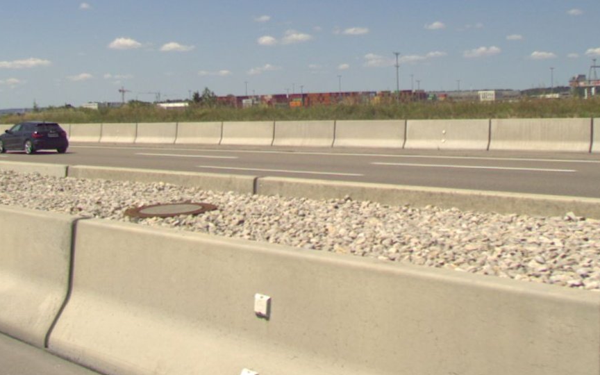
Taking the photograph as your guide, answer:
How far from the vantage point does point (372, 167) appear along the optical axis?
19.5 meters

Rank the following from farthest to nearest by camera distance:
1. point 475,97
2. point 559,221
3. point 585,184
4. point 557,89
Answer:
1. point 475,97
2. point 557,89
3. point 585,184
4. point 559,221

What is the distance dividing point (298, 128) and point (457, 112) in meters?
6.88

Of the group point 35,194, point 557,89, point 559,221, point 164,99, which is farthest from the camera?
point 164,99

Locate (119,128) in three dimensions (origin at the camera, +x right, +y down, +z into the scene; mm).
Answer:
(-10399, -3303, 39491)

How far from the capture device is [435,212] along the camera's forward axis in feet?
17.4

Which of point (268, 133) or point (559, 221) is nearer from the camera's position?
point (559, 221)

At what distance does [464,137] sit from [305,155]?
5.81 meters

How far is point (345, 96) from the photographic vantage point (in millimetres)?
33469

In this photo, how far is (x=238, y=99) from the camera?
39037 mm

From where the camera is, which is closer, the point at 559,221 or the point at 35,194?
the point at 559,221

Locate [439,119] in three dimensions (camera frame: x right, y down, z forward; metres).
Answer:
(5.89, -2.86, 29.37)

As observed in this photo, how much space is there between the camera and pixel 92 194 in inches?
290

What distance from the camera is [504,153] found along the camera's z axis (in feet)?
78.2

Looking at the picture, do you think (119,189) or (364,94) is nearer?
(119,189)

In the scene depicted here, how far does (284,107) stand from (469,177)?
22045 millimetres

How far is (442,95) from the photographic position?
3050 centimetres

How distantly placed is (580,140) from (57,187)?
743 inches

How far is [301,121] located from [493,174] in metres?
19.1

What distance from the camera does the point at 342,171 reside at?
711 inches

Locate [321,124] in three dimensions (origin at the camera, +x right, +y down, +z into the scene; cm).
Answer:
(92, -264, 2972)

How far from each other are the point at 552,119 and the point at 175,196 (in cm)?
1908

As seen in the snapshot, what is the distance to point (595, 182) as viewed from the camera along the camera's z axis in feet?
46.2
